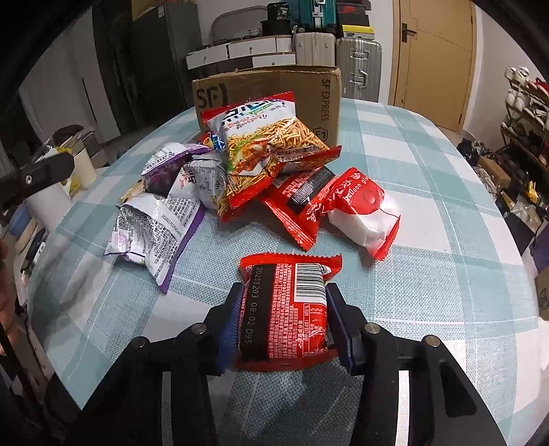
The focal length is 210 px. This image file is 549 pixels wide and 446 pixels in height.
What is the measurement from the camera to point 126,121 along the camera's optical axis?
208.0cm

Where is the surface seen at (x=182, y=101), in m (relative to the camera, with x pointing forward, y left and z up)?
(1.745, 1.100, 1.477)

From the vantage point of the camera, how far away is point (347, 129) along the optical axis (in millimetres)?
327

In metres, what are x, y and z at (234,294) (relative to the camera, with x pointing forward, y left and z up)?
(0.104, 0.025, -0.030)

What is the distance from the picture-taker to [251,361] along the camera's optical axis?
0.091 meters

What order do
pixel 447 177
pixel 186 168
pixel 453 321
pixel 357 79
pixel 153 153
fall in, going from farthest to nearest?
1. pixel 357 79
2. pixel 153 153
3. pixel 447 177
4. pixel 186 168
5. pixel 453 321

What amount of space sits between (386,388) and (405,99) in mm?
2969

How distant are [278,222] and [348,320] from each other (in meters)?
0.120

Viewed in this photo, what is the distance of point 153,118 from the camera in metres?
1.973

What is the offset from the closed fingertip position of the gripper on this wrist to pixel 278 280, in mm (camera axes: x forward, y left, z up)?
(-13, 4, 12)

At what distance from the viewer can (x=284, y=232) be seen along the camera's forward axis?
7.12 inches

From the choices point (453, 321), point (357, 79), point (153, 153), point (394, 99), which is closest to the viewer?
point (453, 321)

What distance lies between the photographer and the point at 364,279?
0.482ft

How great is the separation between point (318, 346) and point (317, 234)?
4.12 inches

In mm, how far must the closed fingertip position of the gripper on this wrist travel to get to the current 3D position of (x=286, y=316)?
31

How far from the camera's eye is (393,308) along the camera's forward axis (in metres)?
0.129

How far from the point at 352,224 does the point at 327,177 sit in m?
0.051

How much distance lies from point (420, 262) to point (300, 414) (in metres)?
0.147

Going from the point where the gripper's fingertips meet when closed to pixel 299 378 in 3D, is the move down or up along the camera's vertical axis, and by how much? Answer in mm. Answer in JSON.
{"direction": "down", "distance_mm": 49}

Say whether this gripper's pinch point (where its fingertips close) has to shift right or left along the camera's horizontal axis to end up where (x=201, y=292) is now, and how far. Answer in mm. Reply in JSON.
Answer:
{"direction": "left", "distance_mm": 64}

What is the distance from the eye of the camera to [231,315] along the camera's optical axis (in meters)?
0.088

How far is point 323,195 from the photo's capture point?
16.9cm

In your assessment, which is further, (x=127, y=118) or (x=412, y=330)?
(x=127, y=118)

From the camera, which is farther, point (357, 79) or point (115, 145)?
point (115, 145)

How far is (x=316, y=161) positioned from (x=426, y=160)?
0.774 feet

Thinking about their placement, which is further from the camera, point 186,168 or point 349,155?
point 349,155

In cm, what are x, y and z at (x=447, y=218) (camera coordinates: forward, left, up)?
(18.0, -18.2, 2.0)
